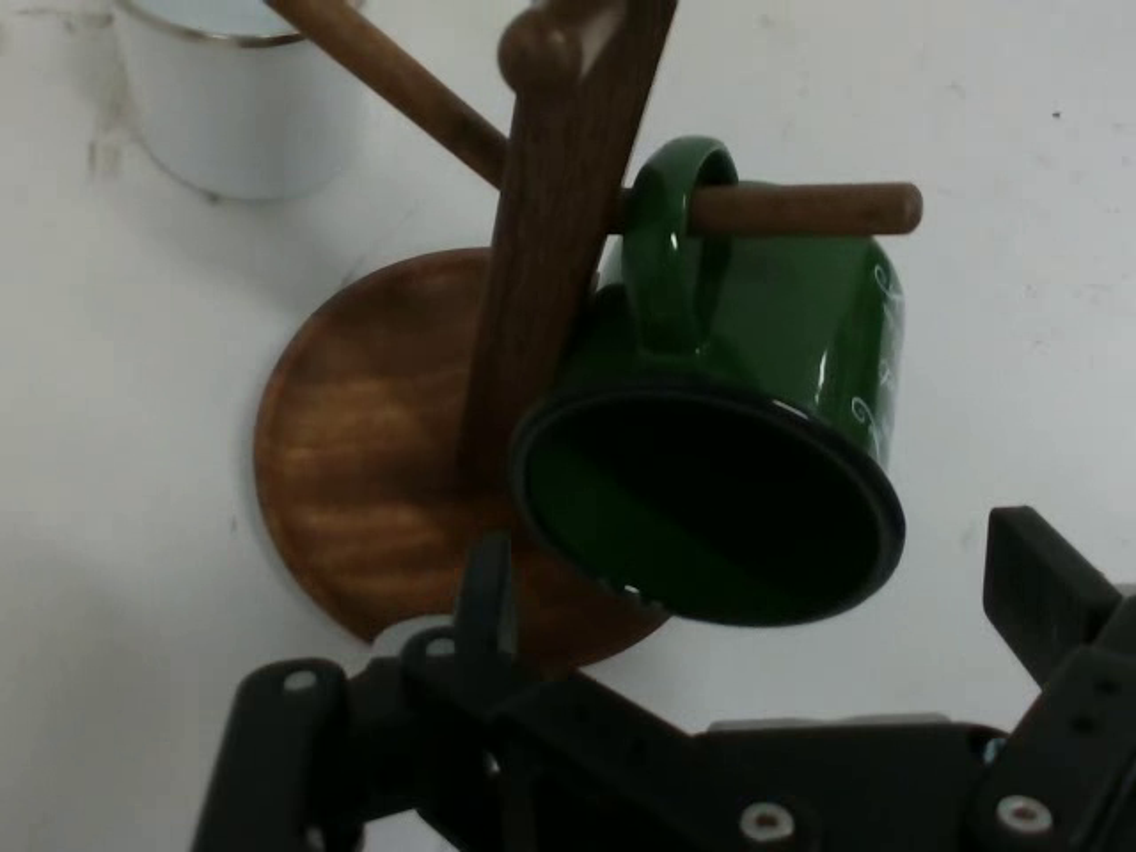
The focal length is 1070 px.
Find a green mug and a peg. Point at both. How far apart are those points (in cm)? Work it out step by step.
Green mug: pixel (780, 355), depth: about 22.1 cm
Peg: pixel (797, 208), depth: about 20.2 cm
Difference in the image plane: about 2.7 cm
Depth difference = 22.1 - 20.2 = 1.9 cm
Distance = sqrt(difference in the image plane^2 + depth difference^2) = sqrt(2.7^2 + 1.9^2) = 3.3 cm
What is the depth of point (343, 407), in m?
0.317
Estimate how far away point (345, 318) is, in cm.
32.6
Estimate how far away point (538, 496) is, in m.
0.254
